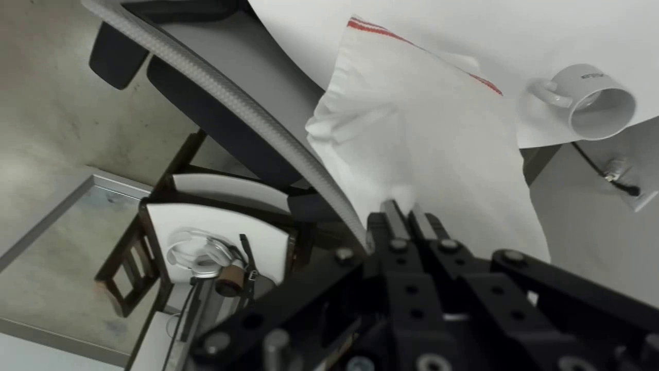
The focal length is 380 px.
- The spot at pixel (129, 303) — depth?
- 126.0 cm
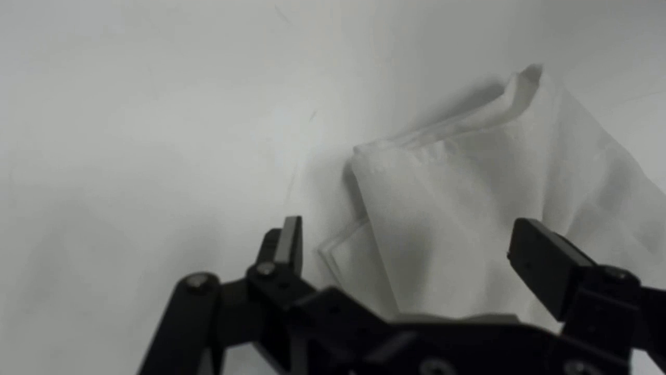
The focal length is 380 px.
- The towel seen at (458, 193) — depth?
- 20.8 cm
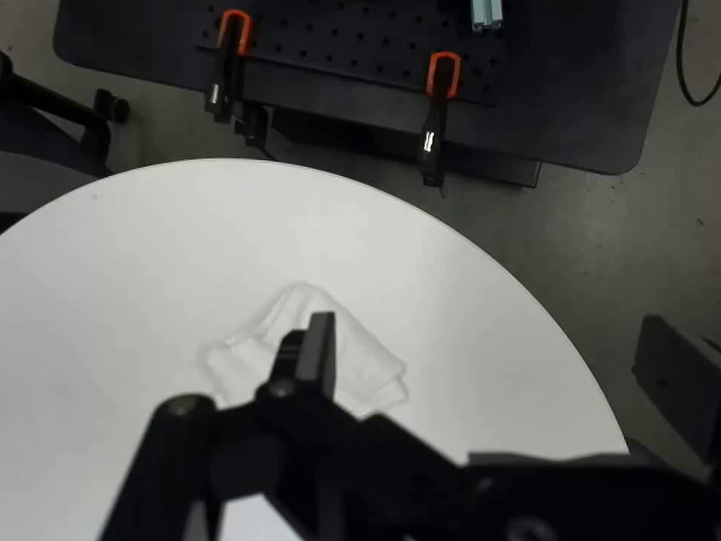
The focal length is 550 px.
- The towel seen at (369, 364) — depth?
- 54.9 cm
